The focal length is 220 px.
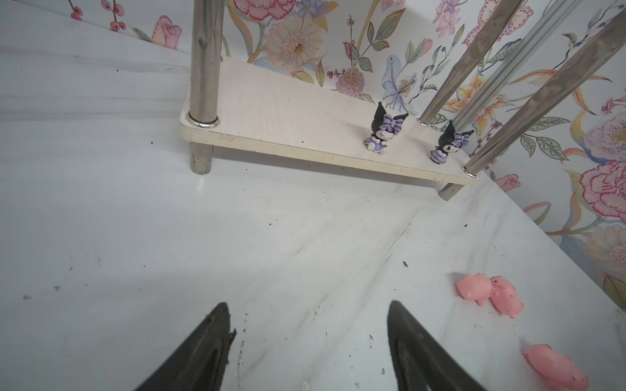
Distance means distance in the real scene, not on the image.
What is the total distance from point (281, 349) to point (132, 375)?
0.10 metres

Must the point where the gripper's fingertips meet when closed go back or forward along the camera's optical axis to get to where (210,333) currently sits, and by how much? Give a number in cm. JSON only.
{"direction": "back", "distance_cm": 1.7}

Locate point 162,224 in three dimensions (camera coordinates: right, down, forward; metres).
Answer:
(-0.140, 0.031, 0.210)

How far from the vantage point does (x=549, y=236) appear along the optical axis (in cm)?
58.9

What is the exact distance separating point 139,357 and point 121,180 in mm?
157

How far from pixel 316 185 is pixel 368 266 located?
5.00 inches

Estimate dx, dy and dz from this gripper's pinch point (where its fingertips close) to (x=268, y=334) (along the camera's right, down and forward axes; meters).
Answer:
(-0.034, 0.062, 0.089)

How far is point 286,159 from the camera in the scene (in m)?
0.34

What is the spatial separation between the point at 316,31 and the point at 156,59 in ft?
1.14

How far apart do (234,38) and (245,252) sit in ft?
1.56

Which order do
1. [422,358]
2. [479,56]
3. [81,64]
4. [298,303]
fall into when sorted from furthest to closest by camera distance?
[479,56] > [81,64] > [298,303] > [422,358]

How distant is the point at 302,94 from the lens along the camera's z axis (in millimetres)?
366

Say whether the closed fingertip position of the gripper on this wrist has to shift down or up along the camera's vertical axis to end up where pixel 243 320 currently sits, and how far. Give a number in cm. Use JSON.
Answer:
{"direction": "down", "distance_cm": 5.1}

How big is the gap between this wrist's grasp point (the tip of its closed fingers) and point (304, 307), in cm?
12.7

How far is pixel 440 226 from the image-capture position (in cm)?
38.6

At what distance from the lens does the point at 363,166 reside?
308 mm

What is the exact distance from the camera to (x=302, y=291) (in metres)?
0.22

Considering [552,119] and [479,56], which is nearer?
[479,56]

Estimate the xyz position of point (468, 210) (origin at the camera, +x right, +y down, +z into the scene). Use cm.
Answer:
(33.8, 4.2, 46.7)

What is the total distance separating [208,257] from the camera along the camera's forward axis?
205 millimetres

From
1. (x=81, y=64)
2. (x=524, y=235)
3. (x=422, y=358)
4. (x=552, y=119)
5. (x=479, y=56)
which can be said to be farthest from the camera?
(x=552, y=119)

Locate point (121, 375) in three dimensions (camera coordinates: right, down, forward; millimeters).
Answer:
(-119, 110, 139)

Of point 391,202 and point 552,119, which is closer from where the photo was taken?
point 391,202

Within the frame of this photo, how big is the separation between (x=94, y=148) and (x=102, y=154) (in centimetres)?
1.3

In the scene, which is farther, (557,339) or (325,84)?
(325,84)

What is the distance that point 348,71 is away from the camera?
61.1 centimetres

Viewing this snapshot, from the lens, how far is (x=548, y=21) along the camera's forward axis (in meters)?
0.61
